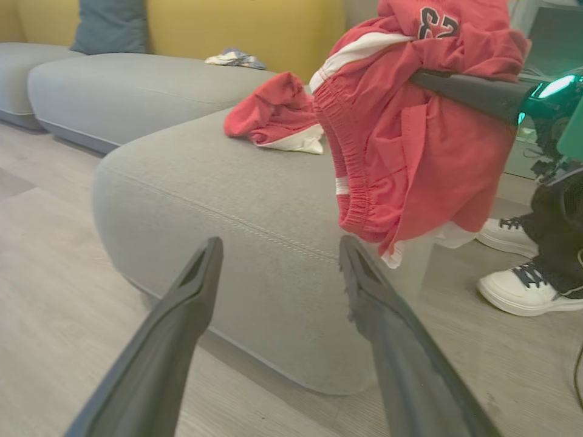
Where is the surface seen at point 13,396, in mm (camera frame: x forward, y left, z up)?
(490, 483, -310)

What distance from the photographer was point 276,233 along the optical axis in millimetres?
355

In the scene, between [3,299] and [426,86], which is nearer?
[426,86]

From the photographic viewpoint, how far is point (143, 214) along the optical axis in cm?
44.2

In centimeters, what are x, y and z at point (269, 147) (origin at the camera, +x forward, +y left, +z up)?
(46.2, 3.5, 11.3)

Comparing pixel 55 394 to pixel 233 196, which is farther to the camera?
pixel 55 394

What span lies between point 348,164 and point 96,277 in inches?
28.98

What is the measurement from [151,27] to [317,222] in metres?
1.602

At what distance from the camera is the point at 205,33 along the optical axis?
130.2 centimetres

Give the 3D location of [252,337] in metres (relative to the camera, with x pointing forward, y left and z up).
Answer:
(0.438, 0.058, -0.175)

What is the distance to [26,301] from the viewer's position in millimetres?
647

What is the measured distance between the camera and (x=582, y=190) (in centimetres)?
58.3

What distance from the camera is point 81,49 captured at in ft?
4.739

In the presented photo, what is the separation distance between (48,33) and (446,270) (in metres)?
2.590

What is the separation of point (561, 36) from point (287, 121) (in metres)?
1.338

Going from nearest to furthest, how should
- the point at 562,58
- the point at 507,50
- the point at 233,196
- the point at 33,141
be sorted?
the point at 507,50 → the point at 233,196 → the point at 562,58 → the point at 33,141

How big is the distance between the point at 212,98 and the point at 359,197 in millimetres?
764

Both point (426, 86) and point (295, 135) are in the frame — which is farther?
point (295, 135)

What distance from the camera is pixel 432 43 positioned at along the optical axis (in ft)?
0.626

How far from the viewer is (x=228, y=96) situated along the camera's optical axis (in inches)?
34.52

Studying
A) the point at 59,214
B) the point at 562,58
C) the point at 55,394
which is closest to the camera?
the point at 55,394

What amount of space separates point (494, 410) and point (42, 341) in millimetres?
864

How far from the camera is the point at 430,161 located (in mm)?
207
